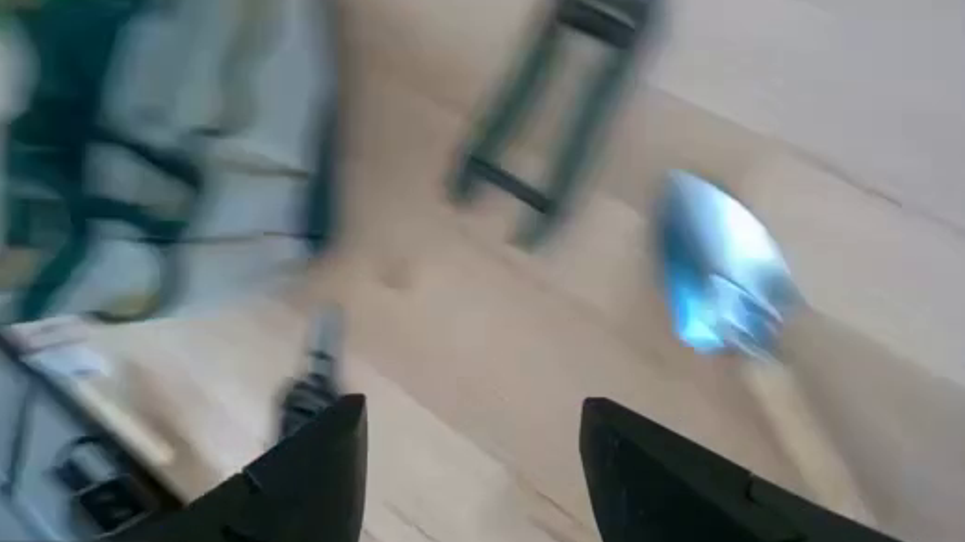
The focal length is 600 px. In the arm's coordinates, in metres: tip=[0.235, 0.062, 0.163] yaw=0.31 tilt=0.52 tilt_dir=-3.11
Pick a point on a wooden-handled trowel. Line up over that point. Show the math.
Wooden-handled trowel: pixel (733, 297)
Going straight down, the gripper lands at: (643, 286)
Offset right in the image ≈ 0.036 m
Offset up in the image ≈ 0.000 m
Image right, in the arm's axes = (cos(yaw), sin(yaw)) = (cos(0.31), sin(0.31)) = (0.952, 0.305)
Image up, in the arm's axes = (-sin(yaw), cos(yaw)) = (-0.305, 0.952)
Move = offset right × image right + offset up × image up = 0.036 × (0.952, 0.305) + 0.000 × (-0.305, 0.952) = (0.034, 0.011) m
Target = tip + move = (0.235, 0.062) + (0.034, 0.011) = (0.269, 0.073) m
Length of the move = √(0.034² + 0.011²) = 0.036 m
Lined up before the move (within 0.02 m)? 0.036 ≥ 0.02, so no
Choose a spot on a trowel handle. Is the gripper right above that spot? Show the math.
Trowel handle: pixel (771, 381)
Going straight down, the gripper lands at: (643, 286)
Offset right in the image ≈ 0.053 m
Offset up in the image ≈ -0.034 m
Image right, in the arm's axes = (cos(yaw), sin(yaw)) = (cos(0.31), sin(0.31)) = (0.952, 0.305)
Image up, in the arm's axes = (-sin(yaw), cos(yaw)) = (-0.305, 0.952)
Move = offset right × image right + offset up × image up = 0.053 × (0.952, 0.305) + (-0.034) × (-0.305, 0.952) = (0.061, -0.016) m
Target = tip + move = (0.235, 0.062) + (0.061, -0.016) = (0.296, 0.046) m
Length of the move = √(0.061² + (-0.016)²) = 0.063 m
Lined up (within 0.02 m)? 0.063 ≥ 0.02, so no
